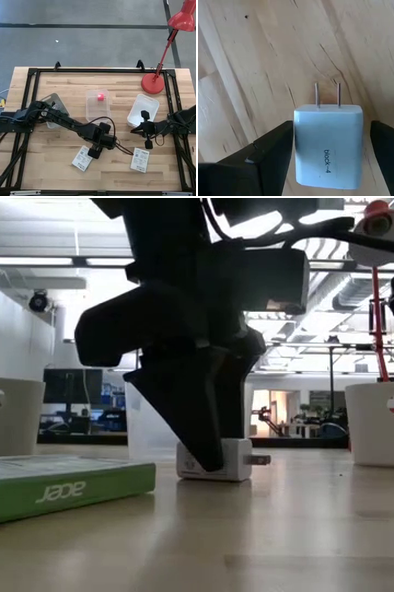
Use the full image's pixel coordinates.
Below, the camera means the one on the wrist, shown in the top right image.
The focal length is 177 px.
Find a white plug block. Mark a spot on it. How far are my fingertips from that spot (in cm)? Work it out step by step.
Where the fingertips would meet: at (336, 130), depth ≈ 11.0 cm
White plug block: at (328, 146), depth ≈ 9.5 cm
Forward = object depth − fingertip depth = 9.5 − 11.0 = -1.5 cm
Right of the fingertips ≈ -0.5 cm
Down from the fingertips ≈ 0.6 cm
Straight-line distance = √(forward² + right² + down²) = √((-1.5)² + (-0.5)² + 0.6²) = 1.7 cm
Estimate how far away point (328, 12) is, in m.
0.112
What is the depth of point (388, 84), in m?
0.111
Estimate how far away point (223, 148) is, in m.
0.137
